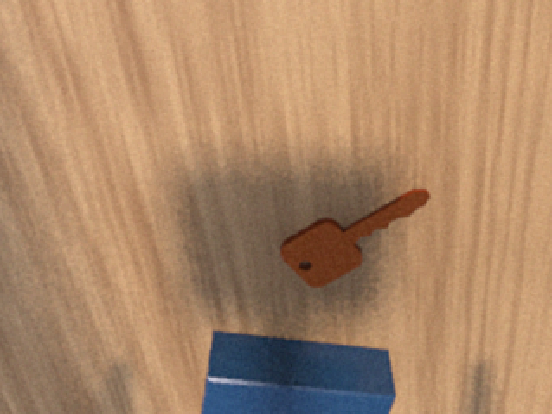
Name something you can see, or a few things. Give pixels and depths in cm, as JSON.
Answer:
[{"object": "block", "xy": [296, 394], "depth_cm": 21.7}, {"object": "key", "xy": [340, 243], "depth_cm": 20.5}]

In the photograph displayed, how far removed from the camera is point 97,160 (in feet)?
0.63

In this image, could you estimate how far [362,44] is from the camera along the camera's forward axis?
0.566ft

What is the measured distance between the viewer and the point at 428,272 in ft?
0.71

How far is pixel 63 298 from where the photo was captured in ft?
0.73

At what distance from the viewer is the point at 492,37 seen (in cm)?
17.1

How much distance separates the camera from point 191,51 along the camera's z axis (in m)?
0.17
